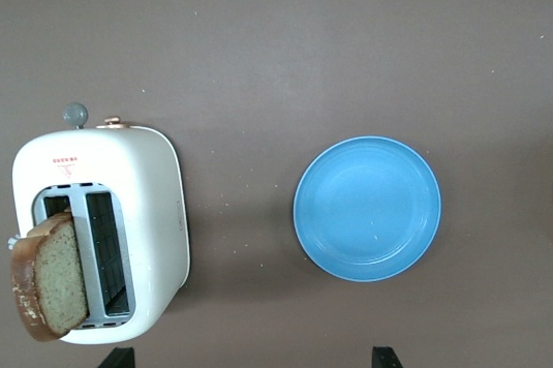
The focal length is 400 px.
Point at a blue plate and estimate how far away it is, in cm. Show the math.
Pixel: (367, 196)
Endpoints: (294, 209), (440, 209)
Apparent size = 440 - 294 = 146 px
Physical size: about 19.8 cm
Distance = focal length * physical size / apparent size = 400 * 19.8 / 146 = 54.2 cm
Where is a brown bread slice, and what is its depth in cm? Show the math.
Pixel: (45, 269)
Endpoints: (37, 225), (58, 337)
Apparent size = sqrt((58 - 37)^2 + (337 - 225)^2) = 114 px
Physical size: about 10.2 cm
Distance = focal length * physical size / apparent size = 400 * 10.2 / 114 = 35.8 cm
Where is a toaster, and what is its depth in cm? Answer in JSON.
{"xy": [113, 173], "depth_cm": 38.6}
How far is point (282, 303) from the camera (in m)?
0.582
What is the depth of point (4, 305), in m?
0.576
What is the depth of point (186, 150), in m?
0.542
